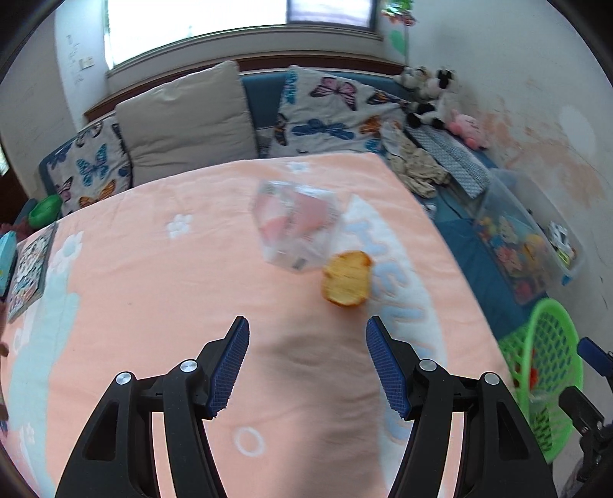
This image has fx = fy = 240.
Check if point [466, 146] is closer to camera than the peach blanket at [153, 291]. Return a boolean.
False
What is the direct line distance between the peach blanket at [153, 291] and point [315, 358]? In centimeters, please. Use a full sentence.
The estimated distance from point [315, 358] to the peach blanket at [153, 291] is 19.4 centimeters.
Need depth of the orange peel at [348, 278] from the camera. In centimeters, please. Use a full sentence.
The orange peel at [348, 278] appears at a camera distance of 23.1 centimeters.
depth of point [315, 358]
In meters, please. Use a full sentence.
From the viewpoint of this photo, point [315, 358] is 0.200 meters away.
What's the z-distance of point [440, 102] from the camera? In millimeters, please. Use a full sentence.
In camera coordinates, point [440, 102] has a depth of 786 millimeters.
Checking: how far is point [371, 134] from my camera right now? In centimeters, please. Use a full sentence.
From the lens, point [371, 134] is about 87.8 centimeters away.
